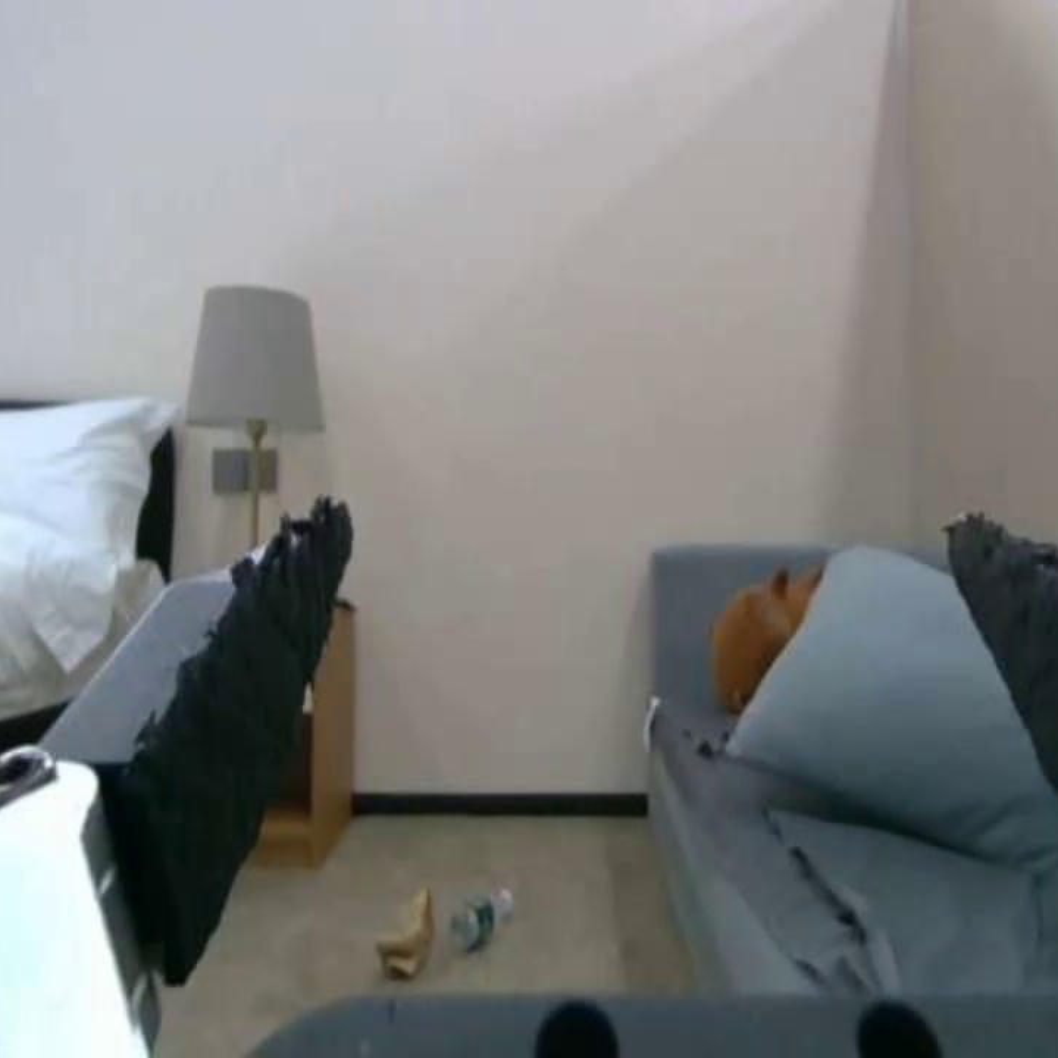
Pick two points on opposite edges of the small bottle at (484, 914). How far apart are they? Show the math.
Physical size ≈ 15.3 cm
Edge pixels: (456, 943), (509, 890)
Size in pixels = √((509 - 456)² + (943 - 890)²) = 75 px
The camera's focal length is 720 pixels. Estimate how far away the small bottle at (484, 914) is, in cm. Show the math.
Depth = focal length · physical size / size in pixels = 720 · 15.3 / 75 = 146.9 cm
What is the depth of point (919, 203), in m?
2.062
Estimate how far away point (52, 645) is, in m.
1.346
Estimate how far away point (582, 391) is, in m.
2.068
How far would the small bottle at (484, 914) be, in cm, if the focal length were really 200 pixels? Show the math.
Depth = focal length · physical size / size in pixels = 200 · 15.3 / 75 = 40.8 cm
